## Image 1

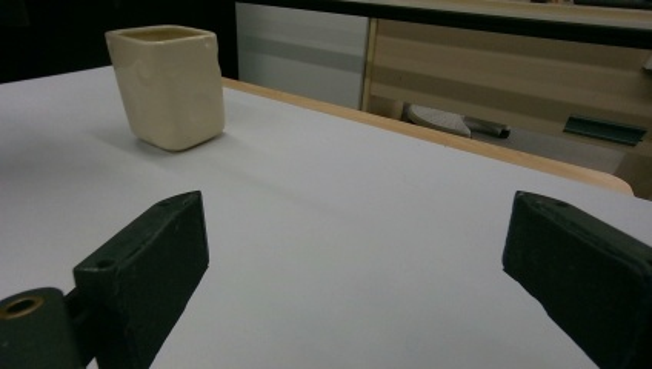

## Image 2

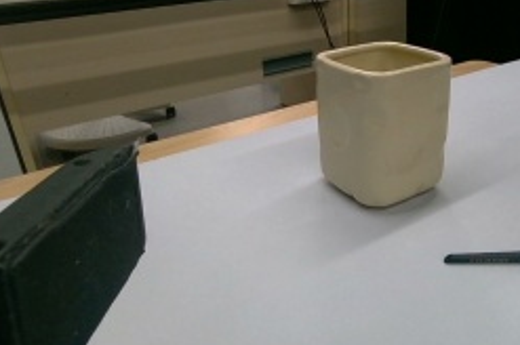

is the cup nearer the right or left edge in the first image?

Left

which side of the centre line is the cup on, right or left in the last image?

Right

